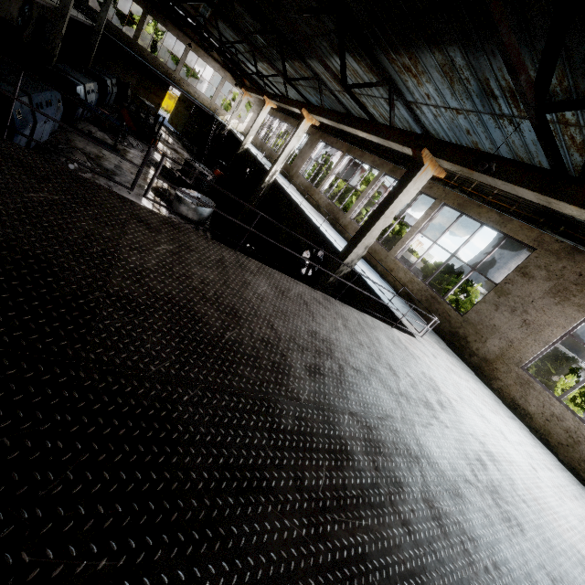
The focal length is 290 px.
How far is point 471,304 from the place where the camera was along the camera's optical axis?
24922mm

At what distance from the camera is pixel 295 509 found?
1663 millimetres

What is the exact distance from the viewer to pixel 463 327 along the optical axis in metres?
8.78

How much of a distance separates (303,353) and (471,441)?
2.96 meters

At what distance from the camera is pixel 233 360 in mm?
2328

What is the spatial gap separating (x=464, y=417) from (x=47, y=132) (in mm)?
17389

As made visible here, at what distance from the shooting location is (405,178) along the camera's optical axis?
8.48 m

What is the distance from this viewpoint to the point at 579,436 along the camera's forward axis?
6.23 metres

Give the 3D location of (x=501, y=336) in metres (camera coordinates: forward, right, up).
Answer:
(7.96, 5.69, -1.21)

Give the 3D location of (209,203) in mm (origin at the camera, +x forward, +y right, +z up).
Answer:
(15602, -4412, 4754)

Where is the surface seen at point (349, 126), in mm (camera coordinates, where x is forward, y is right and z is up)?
(11859, 2316, 6726)

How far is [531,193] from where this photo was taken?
585 cm

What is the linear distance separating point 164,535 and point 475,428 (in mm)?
5011

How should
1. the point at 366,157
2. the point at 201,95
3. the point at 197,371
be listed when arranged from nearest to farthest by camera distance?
the point at 197,371
the point at 366,157
the point at 201,95

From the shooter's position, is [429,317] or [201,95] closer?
[429,317]

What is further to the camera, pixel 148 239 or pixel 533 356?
pixel 533 356

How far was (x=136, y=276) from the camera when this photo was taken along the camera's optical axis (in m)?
2.40

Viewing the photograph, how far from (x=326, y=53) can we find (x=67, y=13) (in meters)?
16.4

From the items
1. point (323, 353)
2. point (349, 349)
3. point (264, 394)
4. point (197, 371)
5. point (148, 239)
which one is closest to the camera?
point (197, 371)

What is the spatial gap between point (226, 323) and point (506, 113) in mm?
9129

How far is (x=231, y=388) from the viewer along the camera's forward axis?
209cm

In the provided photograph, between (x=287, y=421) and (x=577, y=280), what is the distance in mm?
8696

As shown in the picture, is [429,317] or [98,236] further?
[429,317]
